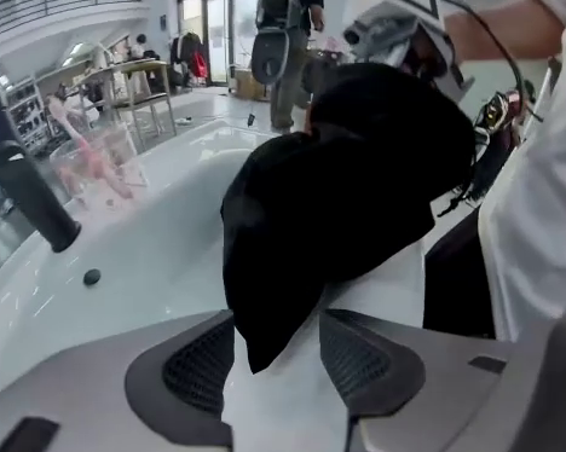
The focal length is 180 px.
The spot at (119,202) or the spot at (232,99), farther from camera?
Answer:
the spot at (232,99)
I'd like to know which is nearer the camera: the spot at (194,208) or the spot at (119,249).
Answer:
the spot at (119,249)
What's farther from the viewpoint: the spot at (159,200) or the spot at (267,103)?
Answer:
the spot at (267,103)
